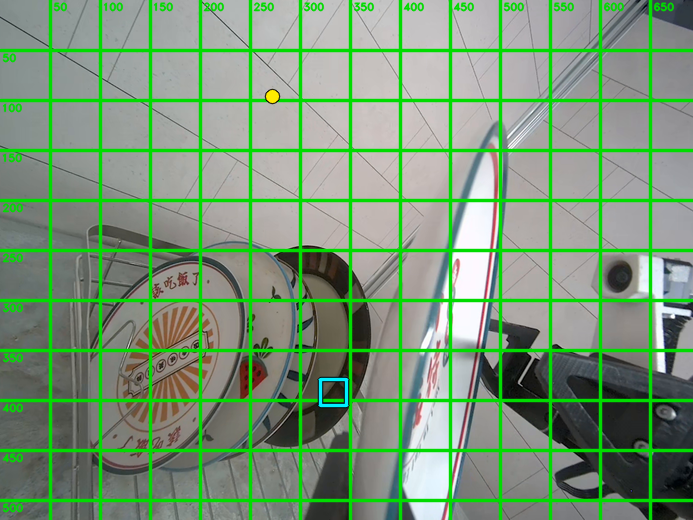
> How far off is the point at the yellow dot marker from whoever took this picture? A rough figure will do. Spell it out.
four hundred sixty-eight millimetres
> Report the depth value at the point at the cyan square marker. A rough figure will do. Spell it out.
three hundred thirty-three millimetres
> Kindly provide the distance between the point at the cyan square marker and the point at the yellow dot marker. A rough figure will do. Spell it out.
three hundred ninety-eight millimetres
